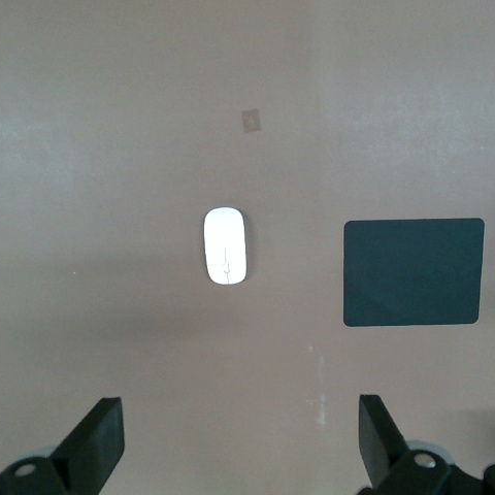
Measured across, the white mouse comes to 5.7cm.
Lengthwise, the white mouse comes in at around 11.2cm.
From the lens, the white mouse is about 57.5cm away.
